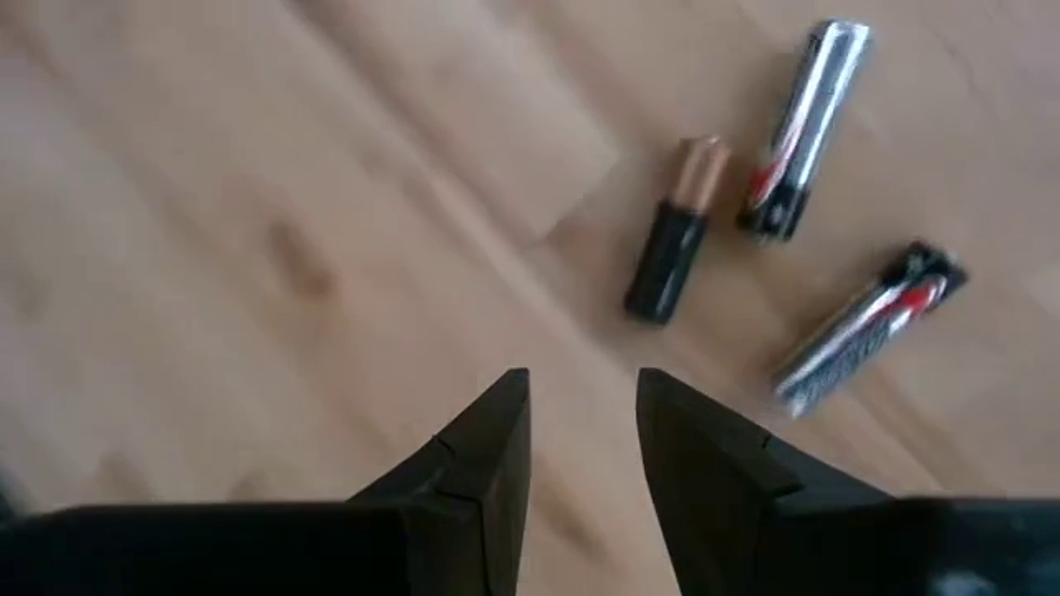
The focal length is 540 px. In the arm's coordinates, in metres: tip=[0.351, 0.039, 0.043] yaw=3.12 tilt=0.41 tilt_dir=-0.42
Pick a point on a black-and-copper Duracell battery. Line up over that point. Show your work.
Black-and-copper Duracell battery: pixel (679, 229)
Going straight down, the gripper lands at: (641, 332)
Gap right in the image ~ 0.010 m
Gap up in the image ~ 0.030 m
Image right, in the arm's axes = (cos(yaw), sin(yaw)) = (cos(3.12), sin(3.12)) = (-1.000, 0.022)
Image up, in the arm's axes = (-sin(yaw), cos(yaw)) = (-0.022, -1.000)
Move = gap right * image right + gap up * image up = 0.010 * (-1.000, 0.022) + 0.030 * (-0.022, -1.000) = (-0.011, -0.030) m
Goal = tip + move = (0.351, 0.039) + (-0.011, -0.030) = (0.340, 0.009) m
Distance to move = sqrt((-0.011)**2 + (-0.030)**2) = 0.032 m
Lined up already (within 0.02 m)? 0.032 >= 0.02, so no
